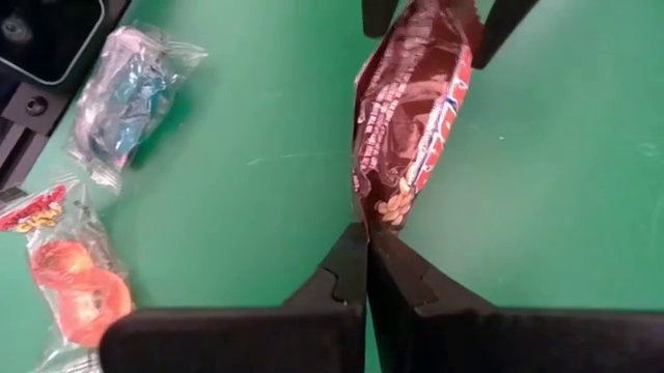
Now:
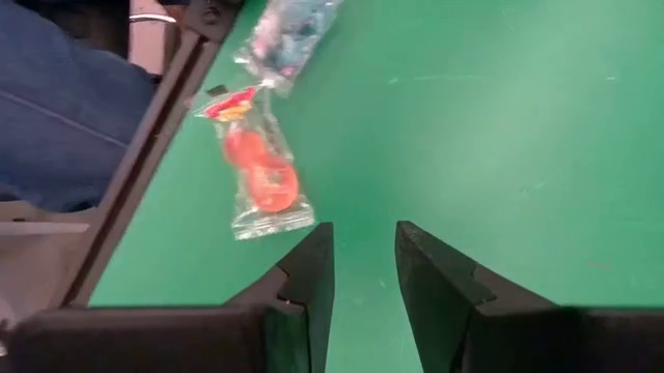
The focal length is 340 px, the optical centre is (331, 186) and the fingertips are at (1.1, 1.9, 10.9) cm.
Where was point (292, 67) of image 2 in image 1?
[121, 157]
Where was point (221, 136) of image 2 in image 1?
[29, 251]
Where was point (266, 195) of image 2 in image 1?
[85, 324]
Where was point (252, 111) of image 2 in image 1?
[66, 215]
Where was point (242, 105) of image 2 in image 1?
[50, 209]
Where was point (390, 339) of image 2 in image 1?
out of view
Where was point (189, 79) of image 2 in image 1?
[10, 178]
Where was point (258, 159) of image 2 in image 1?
[75, 277]
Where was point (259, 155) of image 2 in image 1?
[77, 272]
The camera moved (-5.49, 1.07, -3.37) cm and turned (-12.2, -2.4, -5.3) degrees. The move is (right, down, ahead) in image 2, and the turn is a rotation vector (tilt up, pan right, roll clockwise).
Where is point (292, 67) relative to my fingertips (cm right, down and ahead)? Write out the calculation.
In image 1: (121, 157)
Lens distortion: small
Without the rotation = (121, 157) rotated by (12.2, 2.4, 5.3) degrees = (138, 64)
Disparity in x = 138 - 292 = -154 px
Pixels from centre = 138 - 331 = -193 px
Depth = (focal length * move right - pixels from centre * move ahead) / disparity = (340 * (-5.49) - (-193) * (-3.37)) / (-154) = (-1866.6 - 650.41) / (-154) = -2517.01 / (-154) = 16.3 cm
Right of the camera = (x - centre x) * depth / focal length = (292 - 331) * 16.3 / 340 = -1.9 cm
Down from the camera = (y - centre y) * depth / focal length = (67 - 186) * 16.3 / 340 = -5.7 cm
Offset = (right, down, depth) - fingertips = (-1.9, -5.7, 16.3) - (1.1, 1.9, 10.9) = (-3.0, -7.6, 5.4) cm
Would the fingertips close on that exact spot? no
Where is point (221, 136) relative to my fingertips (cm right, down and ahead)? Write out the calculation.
In image 1: (29, 251)
Lens distortion: small
Without the rotation = (29, 251) rotated by (12.2, 2.4, 5.3) degrees = (55, 151)
Disparity in x = 55 - 221 = -166 px
Pixels from centre = 55 - 331 = -276 px
Depth = (focal length * move right - pixels from centre * move ahead) / disparity = (340 * (-5.49) - (-276) * (-3.37)) / (-166) = (-1866.6 - 930.12) / (-166) = -2796.72 / (-166) = 16.8 cm
Right of the camera = (x - centre x) * depth / focal length = (221 - 331) * 16.8 / 340 = -5.4 cm
Down from the camera = (y - centre y) * depth / focal length = (136 - 186) * 16.8 / 340 = -2.5 cm
Offset = (right, down, depth) - fingertips = (-5.4, -2.5, 16.8) - (1.1, 1.9, 10.9) = (-6.5, -4.4, 5.9) cm
Would the fingertips close on that exact spot? no
